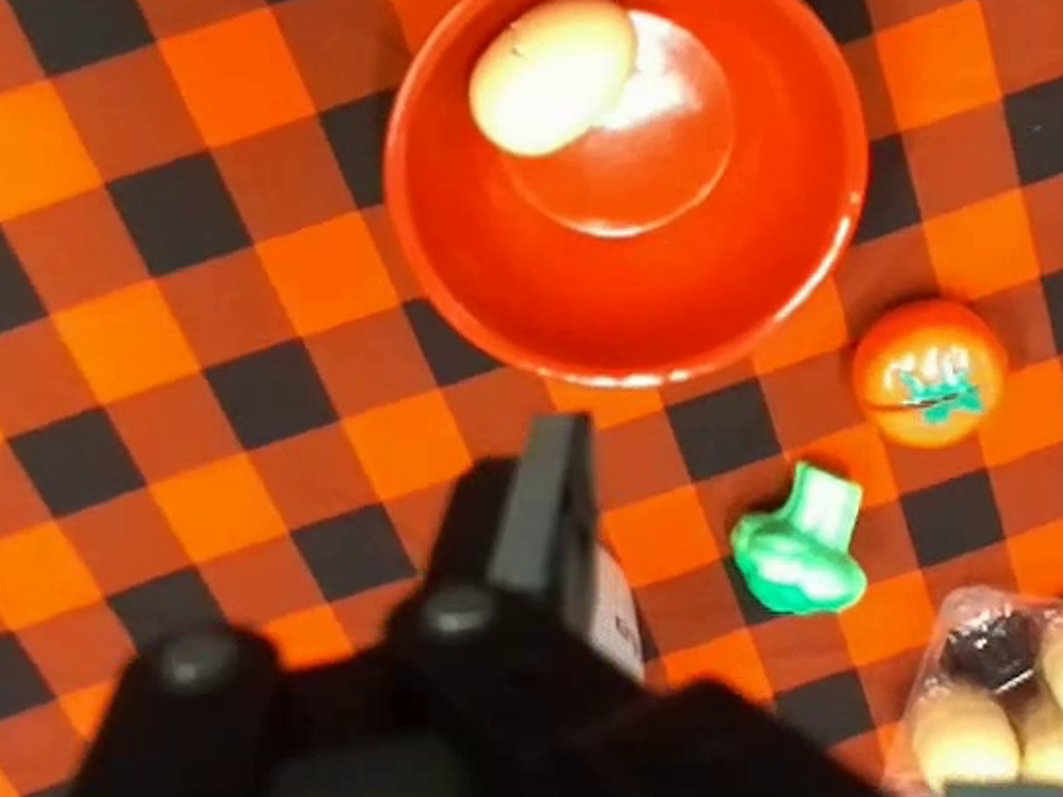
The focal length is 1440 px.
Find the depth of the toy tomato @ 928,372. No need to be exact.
About 56 cm.
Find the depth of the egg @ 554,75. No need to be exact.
About 49 cm.
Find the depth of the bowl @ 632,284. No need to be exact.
About 55 cm.
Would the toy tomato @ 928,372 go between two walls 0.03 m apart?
No.
